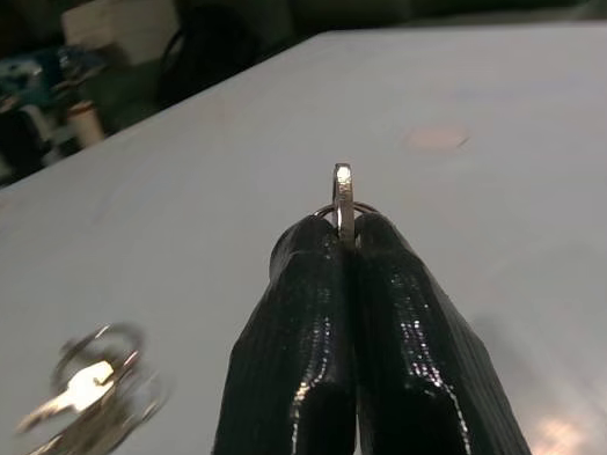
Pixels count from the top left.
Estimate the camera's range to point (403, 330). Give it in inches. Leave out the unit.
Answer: 2.5
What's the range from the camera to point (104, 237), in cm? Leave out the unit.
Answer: 34.4
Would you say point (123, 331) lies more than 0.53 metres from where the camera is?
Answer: no
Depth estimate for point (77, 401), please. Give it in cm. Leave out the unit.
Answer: 21.1
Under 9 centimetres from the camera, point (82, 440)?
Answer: no
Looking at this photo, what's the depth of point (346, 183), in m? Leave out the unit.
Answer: 0.103
